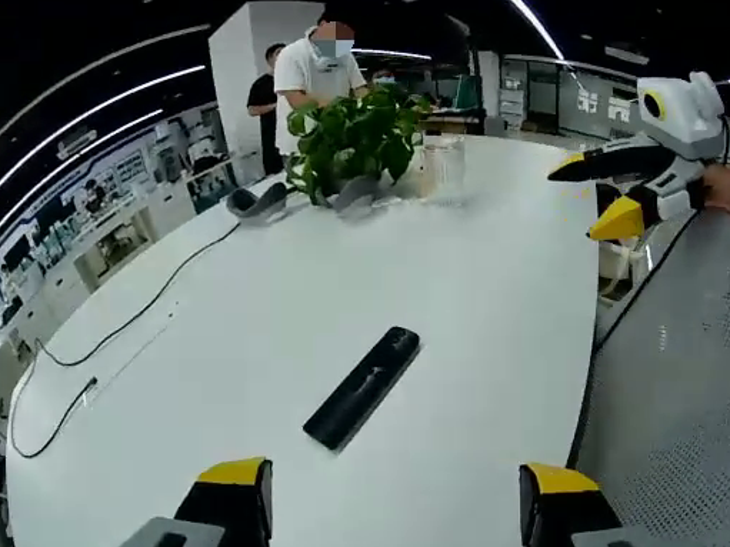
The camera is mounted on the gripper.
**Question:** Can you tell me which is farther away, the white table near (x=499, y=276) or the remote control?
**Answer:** white table

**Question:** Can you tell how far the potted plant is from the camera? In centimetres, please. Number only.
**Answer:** 56.9

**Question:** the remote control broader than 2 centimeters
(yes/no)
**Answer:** Yes.

